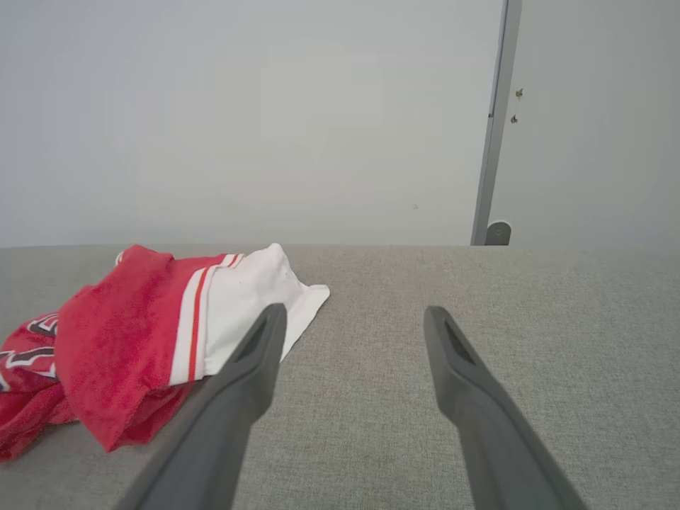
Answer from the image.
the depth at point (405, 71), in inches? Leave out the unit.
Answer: 19.0
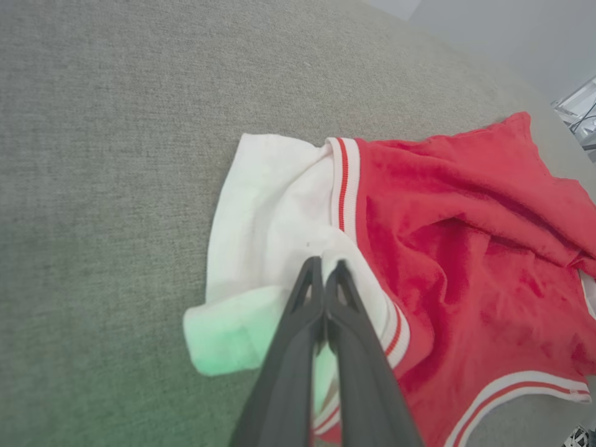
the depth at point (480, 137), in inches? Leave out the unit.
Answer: 9.0
